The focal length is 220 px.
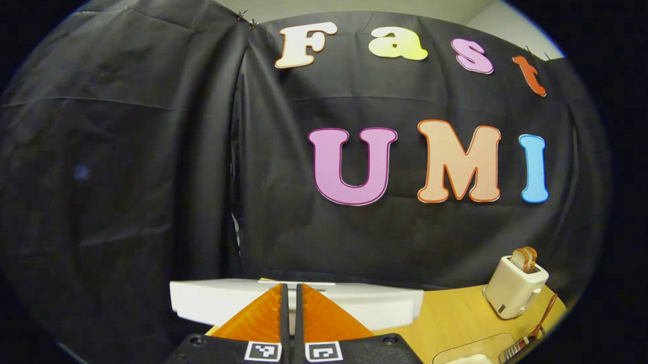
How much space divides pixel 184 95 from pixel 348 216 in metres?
0.69

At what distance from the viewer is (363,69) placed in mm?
679

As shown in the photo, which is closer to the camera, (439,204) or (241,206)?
(439,204)

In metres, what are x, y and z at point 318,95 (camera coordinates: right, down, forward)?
(-0.013, -0.363, 0.731)

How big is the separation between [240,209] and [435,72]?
0.93 metres

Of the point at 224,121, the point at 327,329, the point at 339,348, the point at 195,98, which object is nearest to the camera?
the point at 339,348

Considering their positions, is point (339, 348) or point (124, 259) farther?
point (124, 259)

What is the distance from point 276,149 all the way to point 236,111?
0.24 m

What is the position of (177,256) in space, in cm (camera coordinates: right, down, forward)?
(-42.7, 24.7, 47.9)

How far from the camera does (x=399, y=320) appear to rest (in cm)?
12.5

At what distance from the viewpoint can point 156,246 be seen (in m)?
0.40

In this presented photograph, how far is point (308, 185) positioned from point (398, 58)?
25.73 inches

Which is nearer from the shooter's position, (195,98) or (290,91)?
(195,98)

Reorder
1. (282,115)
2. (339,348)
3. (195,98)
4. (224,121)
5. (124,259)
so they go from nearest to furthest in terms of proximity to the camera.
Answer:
(339,348) < (124,259) < (195,98) < (224,121) < (282,115)

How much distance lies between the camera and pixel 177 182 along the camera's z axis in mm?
504

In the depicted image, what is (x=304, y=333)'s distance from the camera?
0.08m

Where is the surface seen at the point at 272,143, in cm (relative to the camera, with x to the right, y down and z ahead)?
(-18.5, -16.0, 74.4)

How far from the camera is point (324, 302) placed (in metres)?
0.11

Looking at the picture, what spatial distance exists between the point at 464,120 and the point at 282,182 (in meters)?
0.69

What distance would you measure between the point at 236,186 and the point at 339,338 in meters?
0.73

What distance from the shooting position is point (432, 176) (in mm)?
620

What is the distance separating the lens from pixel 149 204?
40.2 centimetres

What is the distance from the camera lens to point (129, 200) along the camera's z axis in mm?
346
